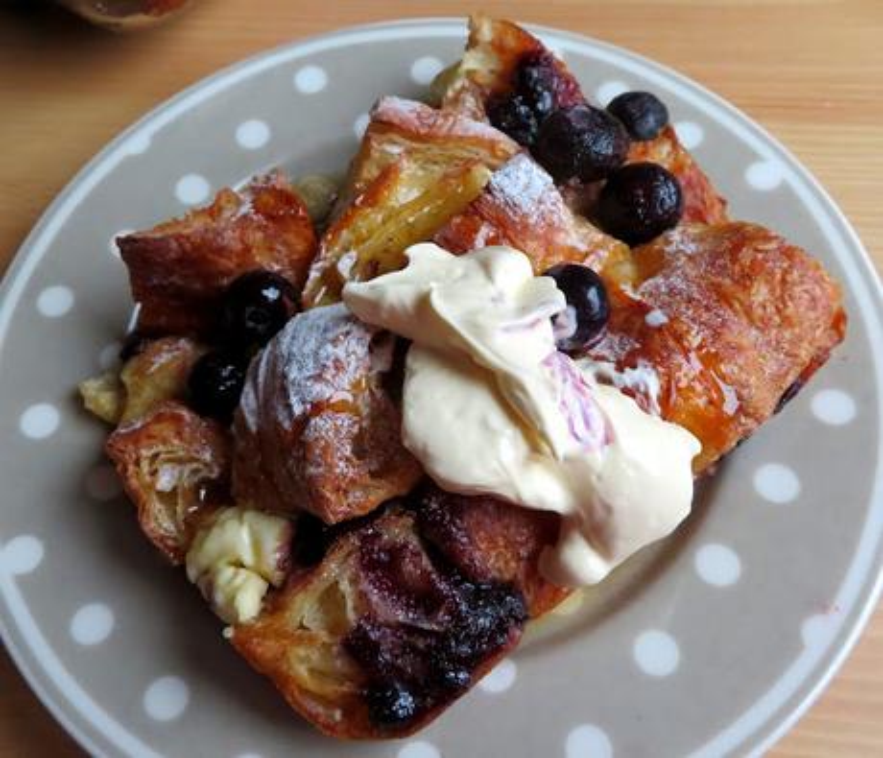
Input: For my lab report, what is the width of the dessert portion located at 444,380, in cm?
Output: It measures about 12.7 centimeters.
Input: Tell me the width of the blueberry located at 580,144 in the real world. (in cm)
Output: That'd be about 1.5 centimeters.
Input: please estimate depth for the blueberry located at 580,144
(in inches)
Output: The depth is 13.9 inches.
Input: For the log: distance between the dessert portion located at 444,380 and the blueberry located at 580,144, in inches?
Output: I get 2.9 inches.
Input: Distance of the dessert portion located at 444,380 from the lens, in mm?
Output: Its depth is about 308 millimeters.
